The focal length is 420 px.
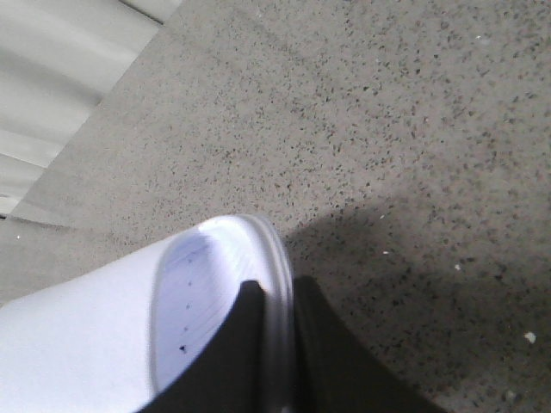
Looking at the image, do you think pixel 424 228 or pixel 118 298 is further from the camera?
pixel 424 228

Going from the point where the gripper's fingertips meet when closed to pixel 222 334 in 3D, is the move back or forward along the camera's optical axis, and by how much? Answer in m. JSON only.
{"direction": "back", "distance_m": 0.031}

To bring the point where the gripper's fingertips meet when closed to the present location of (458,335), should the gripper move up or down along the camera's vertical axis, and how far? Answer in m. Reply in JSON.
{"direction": "down", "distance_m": 0.022}

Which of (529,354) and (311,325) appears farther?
(529,354)

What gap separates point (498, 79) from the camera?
183 mm

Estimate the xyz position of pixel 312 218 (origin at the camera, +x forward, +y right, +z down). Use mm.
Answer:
(238, 20, 12)

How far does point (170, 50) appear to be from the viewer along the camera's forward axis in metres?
0.47

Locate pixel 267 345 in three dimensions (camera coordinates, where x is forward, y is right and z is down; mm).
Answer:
(81, -2, 28)

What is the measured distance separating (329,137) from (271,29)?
129mm

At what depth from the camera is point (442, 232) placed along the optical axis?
181 mm

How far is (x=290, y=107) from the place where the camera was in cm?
28.3

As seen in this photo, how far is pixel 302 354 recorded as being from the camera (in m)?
0.08

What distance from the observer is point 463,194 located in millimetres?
179

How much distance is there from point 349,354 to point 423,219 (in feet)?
0.41

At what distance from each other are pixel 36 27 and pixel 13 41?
48 mm

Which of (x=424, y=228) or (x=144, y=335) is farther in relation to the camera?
(x=424, y=228)

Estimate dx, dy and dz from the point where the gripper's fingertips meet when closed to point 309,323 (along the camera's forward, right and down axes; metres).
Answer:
(-0.029, 0.006, -0.006)

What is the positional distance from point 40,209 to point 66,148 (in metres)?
0.11

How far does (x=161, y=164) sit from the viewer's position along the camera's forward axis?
40.2 centimetres

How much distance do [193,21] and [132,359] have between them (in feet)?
1.28

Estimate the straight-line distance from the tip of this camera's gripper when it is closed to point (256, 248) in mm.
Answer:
19

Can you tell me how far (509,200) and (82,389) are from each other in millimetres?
168

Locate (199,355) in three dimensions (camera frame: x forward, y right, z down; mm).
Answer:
(79, -15, 29)

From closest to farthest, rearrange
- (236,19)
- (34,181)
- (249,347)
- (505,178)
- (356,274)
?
(249,347) → (505,178) → (356,274) → (236,19) → (34,181)

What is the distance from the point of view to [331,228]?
0.23m

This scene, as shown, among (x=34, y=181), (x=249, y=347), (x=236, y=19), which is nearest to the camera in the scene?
(x=249, y=347)

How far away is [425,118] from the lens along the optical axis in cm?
20.4
